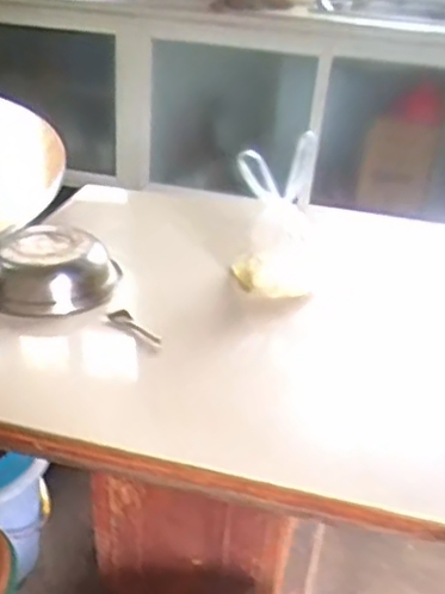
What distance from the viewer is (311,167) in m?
2.708

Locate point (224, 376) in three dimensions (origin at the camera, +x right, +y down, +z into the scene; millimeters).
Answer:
(4, 160, 1459)

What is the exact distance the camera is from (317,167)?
2.676m

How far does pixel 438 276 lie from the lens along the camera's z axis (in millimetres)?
1254

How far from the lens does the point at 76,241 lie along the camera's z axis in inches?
46.04

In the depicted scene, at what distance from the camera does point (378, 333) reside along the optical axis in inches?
51.53

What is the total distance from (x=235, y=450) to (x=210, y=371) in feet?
0.586

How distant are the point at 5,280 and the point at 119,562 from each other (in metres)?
0.543

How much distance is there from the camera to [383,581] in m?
1.535

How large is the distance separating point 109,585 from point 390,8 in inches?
76.52

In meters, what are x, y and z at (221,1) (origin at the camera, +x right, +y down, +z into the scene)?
(-0.012, -0.909, 2.411)

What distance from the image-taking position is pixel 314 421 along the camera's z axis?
4.527ft

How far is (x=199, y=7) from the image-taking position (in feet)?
7.970

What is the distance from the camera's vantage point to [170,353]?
4.950 feet

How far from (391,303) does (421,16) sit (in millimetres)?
1521

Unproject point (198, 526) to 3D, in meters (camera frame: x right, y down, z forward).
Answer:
(-0.039, 0.382, 1.185)
